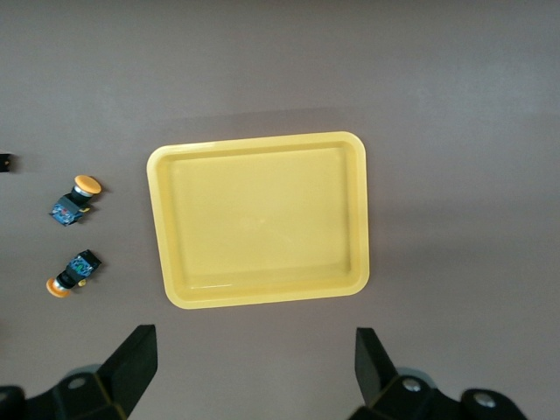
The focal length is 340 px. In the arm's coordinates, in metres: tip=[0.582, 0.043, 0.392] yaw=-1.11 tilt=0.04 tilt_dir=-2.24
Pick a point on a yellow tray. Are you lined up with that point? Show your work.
Yellow tray: pixel (261, 218)
Going straight down, the gripper lands at: (268, 210)
Offset right in the image ~ -0.013 m
Offset up in the image ~ -0.013 m
Image right, in the arm's axes = (cos(yaw), sin(yaw)) = (cos(-1.11), sin(-1.11)) = (0.445, -0.896)
Image up, in the arm's axes = (-sin(yaw), cos(yaw)) = (0.896, 0.445)
Move = offset right * image right + offset up * image up = -0.013 * (0.445, -0.896) + (-0.013) * (0.896, 0.445) = (-0.017, 0.006) m
New position = tip + move = (0.582, 0.043) + (-0.017, 0.006) = (0.565, 0.049) m
Length of the move = sqrt((-0.017)**2 + 0.006**2) = 0.018 m
Lined up (within 0.02 m)? 0.018 < 0.02, so yes
